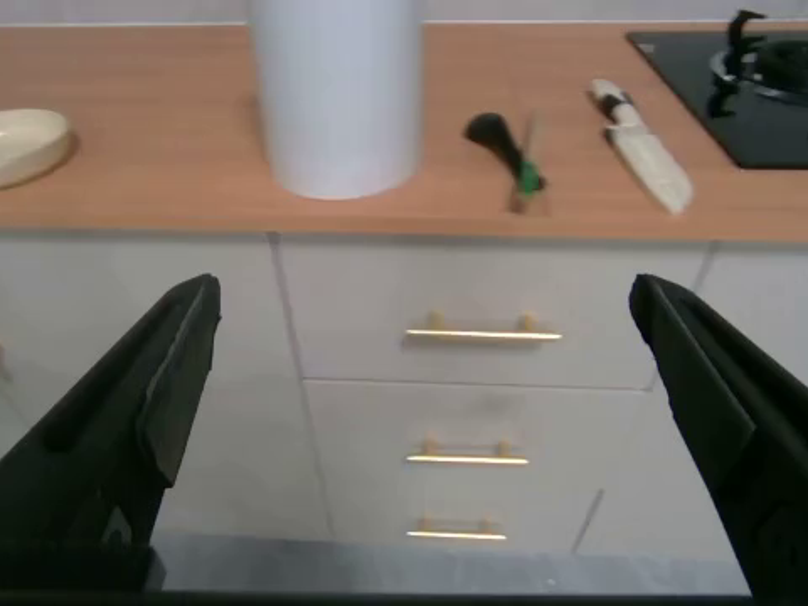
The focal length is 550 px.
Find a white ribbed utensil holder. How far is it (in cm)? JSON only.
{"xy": [335, 93], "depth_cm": 41.3}
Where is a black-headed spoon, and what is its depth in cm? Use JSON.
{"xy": [502, 147], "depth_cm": 52.4}
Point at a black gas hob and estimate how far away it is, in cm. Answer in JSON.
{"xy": [795, 85], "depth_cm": 62.2}
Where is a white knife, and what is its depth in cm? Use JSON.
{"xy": [643, 143], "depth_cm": 52.0}
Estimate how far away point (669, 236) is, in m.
0.46
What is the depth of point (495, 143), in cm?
53.2
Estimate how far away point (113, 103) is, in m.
0.61
